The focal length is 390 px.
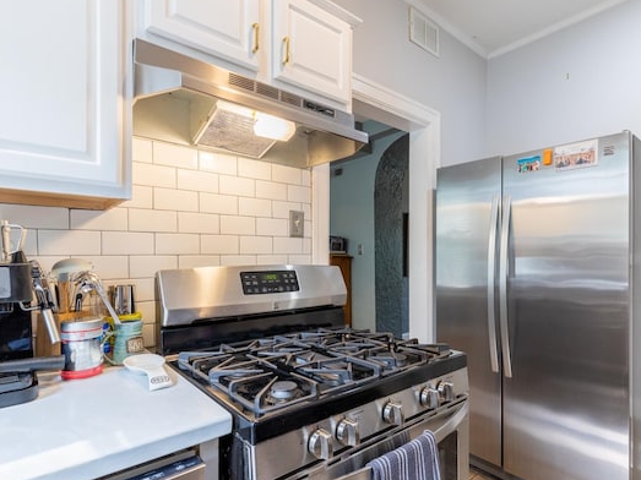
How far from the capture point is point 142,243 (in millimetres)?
1397

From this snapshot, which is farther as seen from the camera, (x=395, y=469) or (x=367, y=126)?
(x=367, y=126)

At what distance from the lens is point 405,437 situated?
3.35ft

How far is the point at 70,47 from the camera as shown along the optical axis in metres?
0.99

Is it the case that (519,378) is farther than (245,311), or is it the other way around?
(519,378)

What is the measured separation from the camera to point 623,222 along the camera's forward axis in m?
1.59

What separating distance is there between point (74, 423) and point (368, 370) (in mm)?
686

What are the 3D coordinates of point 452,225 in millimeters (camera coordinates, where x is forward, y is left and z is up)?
(2180, -747, 78)

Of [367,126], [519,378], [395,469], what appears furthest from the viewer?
[367,126]

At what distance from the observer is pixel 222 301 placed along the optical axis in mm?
1419

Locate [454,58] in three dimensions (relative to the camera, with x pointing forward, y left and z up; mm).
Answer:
(2638, -907, 1231)

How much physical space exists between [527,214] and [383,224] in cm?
250

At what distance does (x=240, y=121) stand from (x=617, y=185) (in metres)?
1.56

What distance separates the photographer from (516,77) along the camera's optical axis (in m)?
2.79

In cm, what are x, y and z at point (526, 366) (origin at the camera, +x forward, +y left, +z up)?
(188, -101, -62)

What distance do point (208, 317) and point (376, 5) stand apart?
71.5 inches

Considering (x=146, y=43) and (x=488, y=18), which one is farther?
(x=488, y=18)

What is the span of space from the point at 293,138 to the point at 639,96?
7.02 feet

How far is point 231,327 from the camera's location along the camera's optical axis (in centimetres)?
144

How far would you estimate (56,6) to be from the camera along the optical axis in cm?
97

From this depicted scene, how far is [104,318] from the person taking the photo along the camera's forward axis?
47.6 inches

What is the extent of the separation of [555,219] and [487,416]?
109 centimetres

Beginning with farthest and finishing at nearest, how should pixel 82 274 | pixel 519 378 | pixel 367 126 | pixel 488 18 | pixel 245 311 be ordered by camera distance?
pixel 367 126
pixel 488 18
pixel 519 378
pixel 245 311
pixel 82 274
